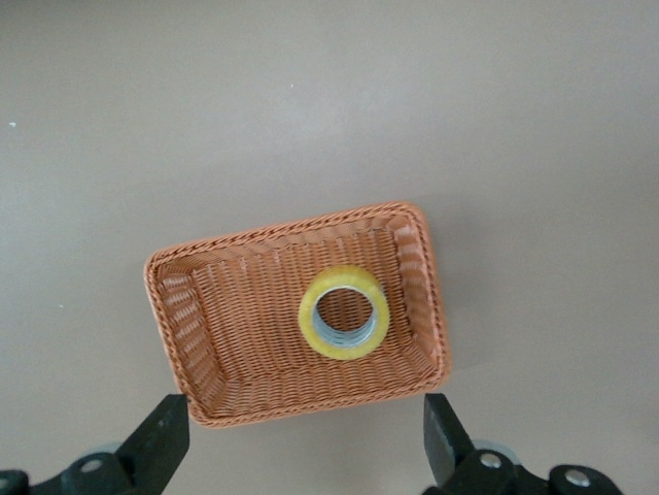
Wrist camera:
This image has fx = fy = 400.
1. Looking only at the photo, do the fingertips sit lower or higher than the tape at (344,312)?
lower
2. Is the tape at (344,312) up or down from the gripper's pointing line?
down
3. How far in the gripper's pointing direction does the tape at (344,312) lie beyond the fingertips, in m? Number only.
0.369
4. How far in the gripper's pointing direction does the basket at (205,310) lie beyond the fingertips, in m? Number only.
0.372
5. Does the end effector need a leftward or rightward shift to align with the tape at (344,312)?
right
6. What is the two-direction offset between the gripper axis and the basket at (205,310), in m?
left 0.163, then down 0.050
